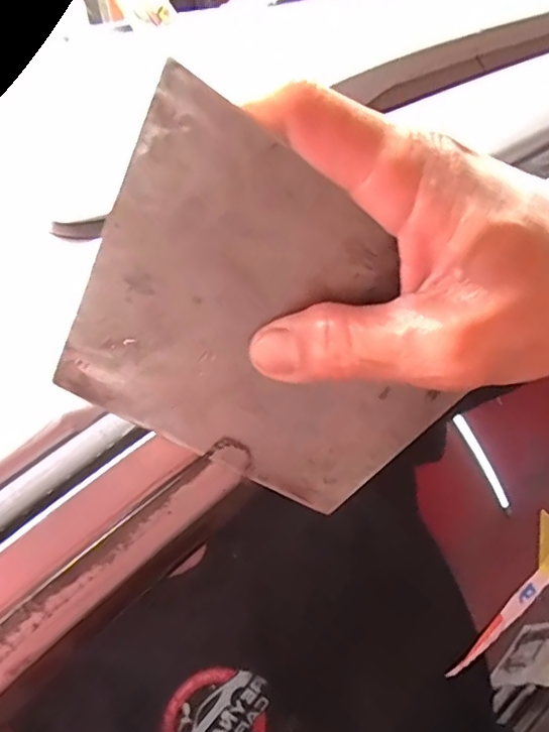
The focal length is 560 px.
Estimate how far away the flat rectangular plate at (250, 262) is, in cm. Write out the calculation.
Endpoints: (105, 225), (460, 397)
Actual size ≈ 12.6 cm
Apparent size = √((460 - 105)² + (397 - 225)²) = 394 px
Distance from the camera = focal length · actual size / apparent size = 560 · 12.6 / 394 = 17.9 cm
